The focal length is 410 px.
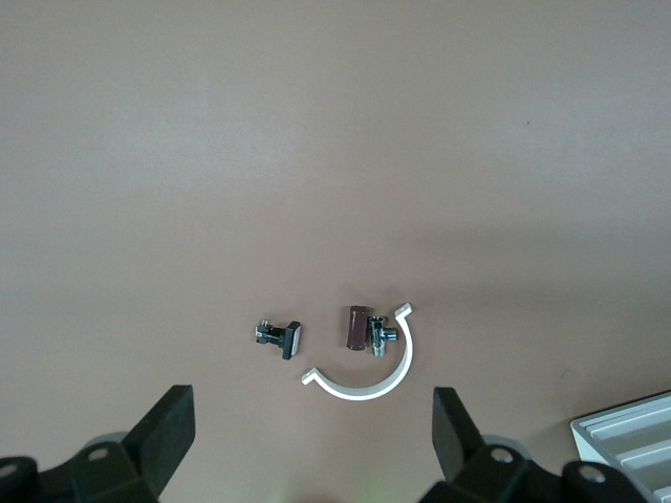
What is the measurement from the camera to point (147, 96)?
56.4cm

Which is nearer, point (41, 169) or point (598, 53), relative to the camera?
point (598, 53)

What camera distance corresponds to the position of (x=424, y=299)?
0.608 meters

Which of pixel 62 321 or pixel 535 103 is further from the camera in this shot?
pixel 62 321

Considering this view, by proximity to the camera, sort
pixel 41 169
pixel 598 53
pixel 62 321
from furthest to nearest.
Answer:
pixel 62 321, pixel 41 169, pixel 598 53

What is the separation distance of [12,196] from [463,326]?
698 millimetres

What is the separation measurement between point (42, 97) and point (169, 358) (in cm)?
41.8

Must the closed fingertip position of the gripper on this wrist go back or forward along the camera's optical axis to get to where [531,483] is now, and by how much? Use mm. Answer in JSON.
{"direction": "back", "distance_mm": 65}

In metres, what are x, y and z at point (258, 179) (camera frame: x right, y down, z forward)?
(-0.115, -0.109, 0.582)

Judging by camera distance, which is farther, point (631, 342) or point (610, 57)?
point (631, 342)

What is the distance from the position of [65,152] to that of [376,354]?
1.772 feet

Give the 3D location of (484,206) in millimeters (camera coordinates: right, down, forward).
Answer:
(210, -70, 582)

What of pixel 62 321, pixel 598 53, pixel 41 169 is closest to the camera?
pixel 598 53

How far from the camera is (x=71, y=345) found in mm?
632

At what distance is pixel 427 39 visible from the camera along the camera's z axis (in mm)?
544

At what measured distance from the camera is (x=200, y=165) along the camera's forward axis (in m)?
0.580

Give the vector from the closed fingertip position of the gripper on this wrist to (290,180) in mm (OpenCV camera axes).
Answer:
(-58, -170, 417)

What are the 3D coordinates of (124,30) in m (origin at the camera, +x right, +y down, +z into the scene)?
(-0.293, -0.308, 0.550)

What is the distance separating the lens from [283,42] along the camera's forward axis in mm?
548

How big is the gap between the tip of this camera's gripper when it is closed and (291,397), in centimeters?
50.7

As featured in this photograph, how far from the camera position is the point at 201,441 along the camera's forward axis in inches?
25.89

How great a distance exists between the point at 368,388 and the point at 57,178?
0.558m

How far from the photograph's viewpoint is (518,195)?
57.9 centimetres

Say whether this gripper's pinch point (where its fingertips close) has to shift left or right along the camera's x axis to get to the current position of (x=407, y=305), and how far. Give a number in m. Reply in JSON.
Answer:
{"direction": "right", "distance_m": 0.112}

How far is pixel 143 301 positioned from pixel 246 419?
248 mm

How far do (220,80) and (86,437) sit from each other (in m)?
0.605

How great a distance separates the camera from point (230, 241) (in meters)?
0.599
